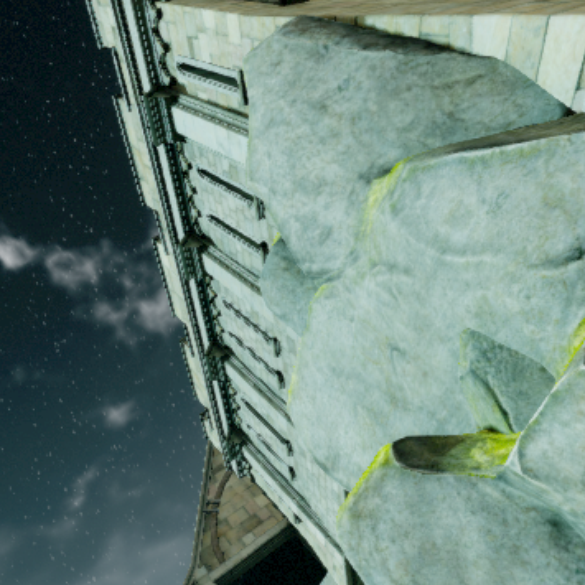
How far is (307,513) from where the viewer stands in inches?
526

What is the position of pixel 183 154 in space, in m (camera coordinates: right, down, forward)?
(-2.19, -2.76, 10.86)

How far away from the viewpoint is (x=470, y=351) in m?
3.59

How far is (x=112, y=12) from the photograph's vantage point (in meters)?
9.93

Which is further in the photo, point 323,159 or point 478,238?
point 323,159

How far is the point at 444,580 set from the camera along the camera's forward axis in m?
3.00

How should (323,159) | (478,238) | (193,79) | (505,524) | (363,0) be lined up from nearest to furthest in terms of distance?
(505,524) < (478,238) < (323,159) < (363,0) < (193,79)

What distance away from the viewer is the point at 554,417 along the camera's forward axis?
2426mm

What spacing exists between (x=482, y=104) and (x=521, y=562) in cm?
342

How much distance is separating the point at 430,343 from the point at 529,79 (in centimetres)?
220

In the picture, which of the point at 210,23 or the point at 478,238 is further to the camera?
the point at 210,23

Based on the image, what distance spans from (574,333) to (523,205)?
2.81 feet

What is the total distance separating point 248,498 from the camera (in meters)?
21.1

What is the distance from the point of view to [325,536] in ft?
42.1

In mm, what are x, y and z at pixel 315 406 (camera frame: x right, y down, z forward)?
(256, 1272, 5768)

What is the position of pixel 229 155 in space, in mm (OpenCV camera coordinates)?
(-1025, -2219, 8838)

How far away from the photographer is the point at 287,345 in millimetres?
10580

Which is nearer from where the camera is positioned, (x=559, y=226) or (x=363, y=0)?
(x=559, y=226)

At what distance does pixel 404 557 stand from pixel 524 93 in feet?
11.7

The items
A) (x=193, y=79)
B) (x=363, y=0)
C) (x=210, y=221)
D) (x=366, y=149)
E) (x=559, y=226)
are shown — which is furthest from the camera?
(x=210, y=221)

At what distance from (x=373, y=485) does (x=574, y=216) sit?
2.05m

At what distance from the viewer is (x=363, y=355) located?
4.89m

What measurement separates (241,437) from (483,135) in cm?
1281
